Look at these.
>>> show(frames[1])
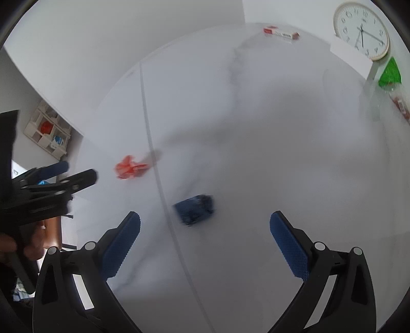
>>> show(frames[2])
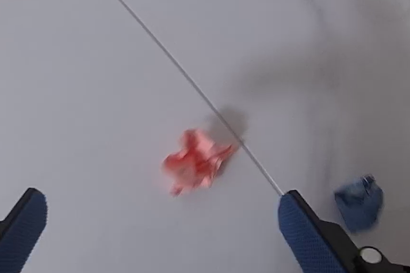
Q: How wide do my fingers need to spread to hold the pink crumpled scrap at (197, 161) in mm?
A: Approximately 31mm.
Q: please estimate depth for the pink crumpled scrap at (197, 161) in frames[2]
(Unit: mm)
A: Approximately 195mm.
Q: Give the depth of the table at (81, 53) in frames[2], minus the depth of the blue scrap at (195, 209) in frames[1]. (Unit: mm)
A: 52mm.
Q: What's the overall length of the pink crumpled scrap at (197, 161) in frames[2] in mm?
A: Approximately 47mm.
